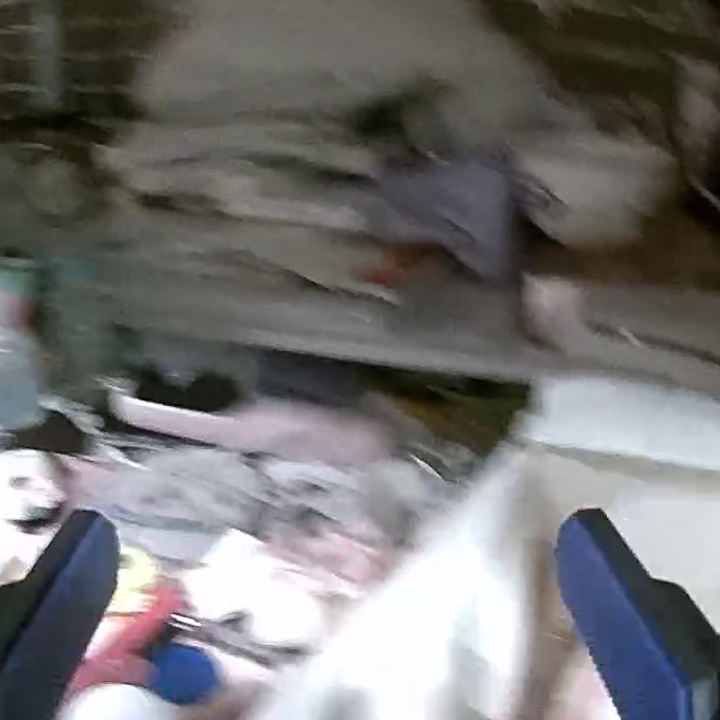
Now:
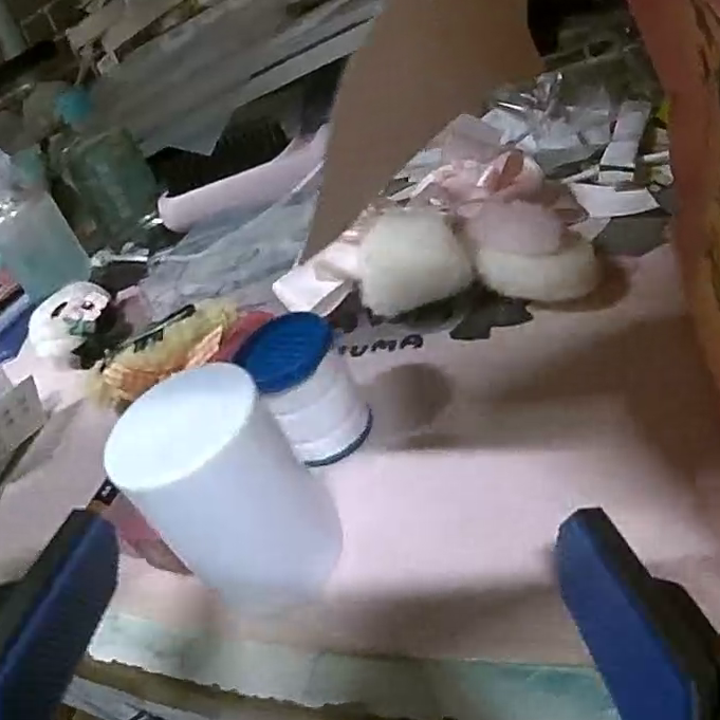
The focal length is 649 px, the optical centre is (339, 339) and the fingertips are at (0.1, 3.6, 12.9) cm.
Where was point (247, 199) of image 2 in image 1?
[190, 432]
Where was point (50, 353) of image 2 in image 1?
out of view
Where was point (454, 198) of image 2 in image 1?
[335, 566]
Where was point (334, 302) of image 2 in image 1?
[227, 617]
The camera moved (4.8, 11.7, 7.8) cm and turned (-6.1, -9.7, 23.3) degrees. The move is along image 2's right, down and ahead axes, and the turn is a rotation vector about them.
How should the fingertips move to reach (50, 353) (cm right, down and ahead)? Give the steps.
In image 1: out of view, so can't triangulate
Depth by eye ≈ 29.5 cm
Right of the camera ≈ -14.1 cm
Down from the camera ≈ 0.7 cm
Offset = (right, down, depth) − fingertips = (-14.1, 0.7, 29.5) − (0.1, 3.6, 12.9) = (-14.2, -2.9, 16.6) cm
If I closed now, would that point be between the fingertips? no
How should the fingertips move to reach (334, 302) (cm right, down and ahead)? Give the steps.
In image 1: (227, 617)
Lens distortion: too large to triangulate
Depth by eye ≈ 23.1 cm
Right of the camera = (x − centre x) × depth / focal length = (334 − 339) × 23.1 / 649 = -0.2 cm
Down from the camera = (y − centre y) × depth / focal length = (302 − 339) × 23.1 / 649 = -1.3 cm
Offset = (right, down, depth) − fingertips = (-0.2, -1.3, 23.1) − (0.1, 3.6, 12.9) = (-0.3, -4.9, 10.2) cm
If I closed now, would that point be between the fingertips? no
